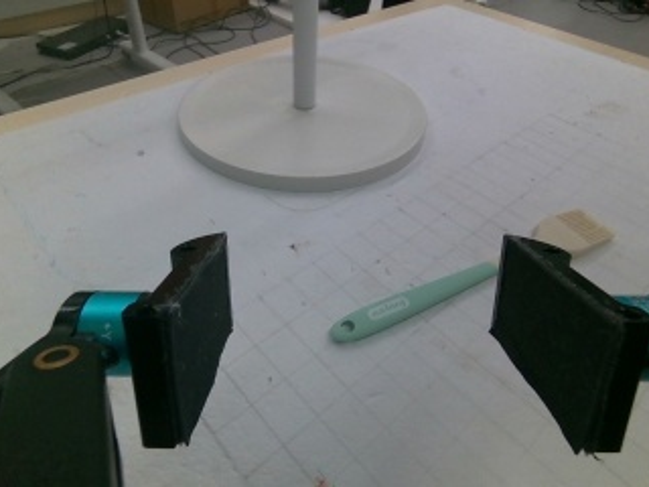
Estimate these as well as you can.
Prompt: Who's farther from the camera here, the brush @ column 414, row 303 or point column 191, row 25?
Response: The more distant is point column 191, row 25.

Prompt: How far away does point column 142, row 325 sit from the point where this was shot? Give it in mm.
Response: 72 mm.

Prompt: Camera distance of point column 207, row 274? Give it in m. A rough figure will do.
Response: Maybe 0.09 m.

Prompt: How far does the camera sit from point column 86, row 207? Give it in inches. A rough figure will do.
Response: Approximately 11 in.

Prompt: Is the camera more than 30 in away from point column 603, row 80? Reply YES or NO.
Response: NO

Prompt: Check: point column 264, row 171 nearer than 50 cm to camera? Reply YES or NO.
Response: YES

